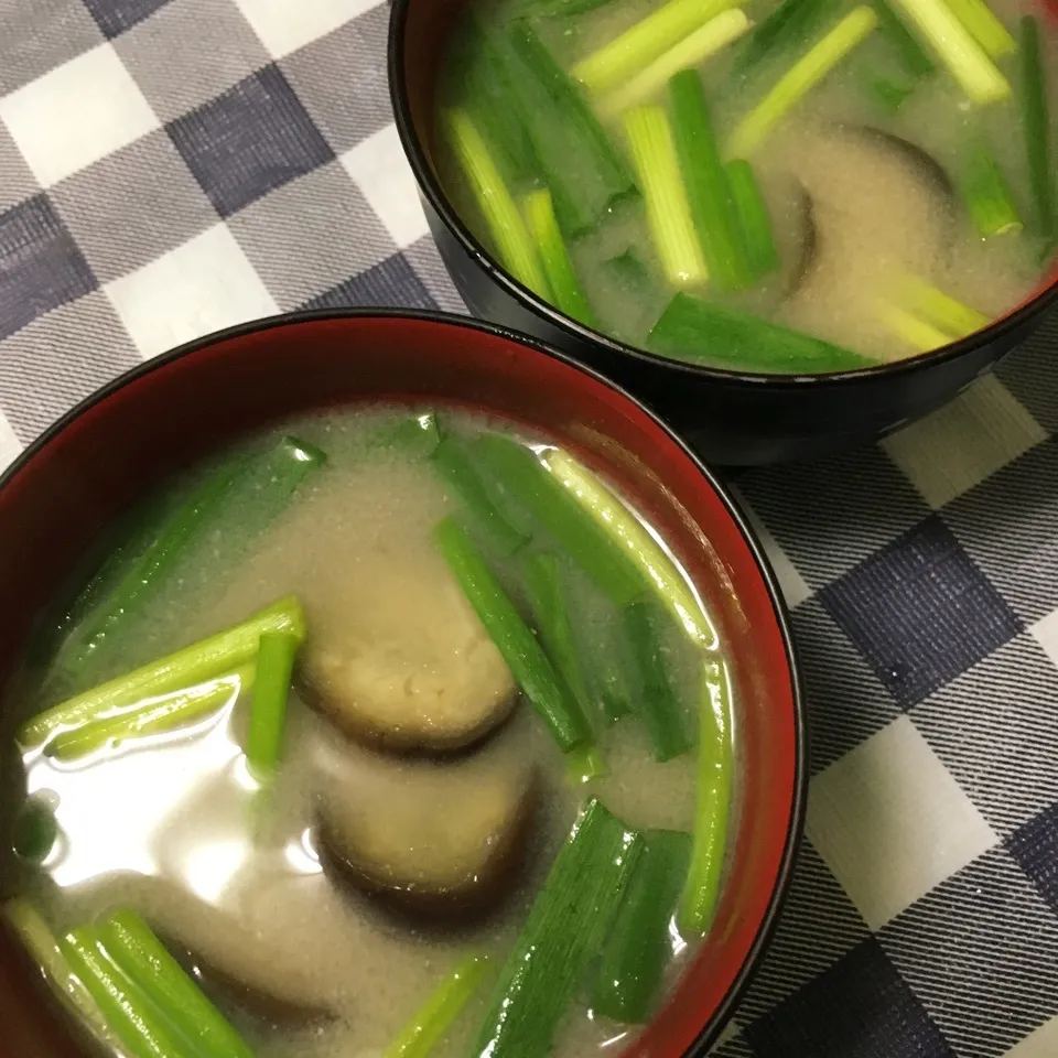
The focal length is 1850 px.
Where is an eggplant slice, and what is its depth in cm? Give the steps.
Pixel: (429, 830)
Endpoints: (316, 841), (530, 823)
Span in pixels = sqrt((530 - 316)^2 + (841 - 823)^2) = 215 px
Actual span: about 2.9 cm
Distance from the camera = focal length * actual span / span in pixels = 1850 * 2.9 / 215 = 25.0 cm
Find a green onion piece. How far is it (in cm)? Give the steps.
Pixel: (170, 672)
Endpoints: (18, 738), (302, 613)
Span in pixels = sqrt((302 - 18)^2 + (738 - 613)^2) = 310 px
Actual span: about 4.3 cm
Distance from the camera = focal length * actual span / span in pixels = 1850 * 4.3 / 310 = 25.7 cm
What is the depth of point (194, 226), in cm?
31.8
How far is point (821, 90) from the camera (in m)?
0.309
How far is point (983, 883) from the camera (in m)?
0.279
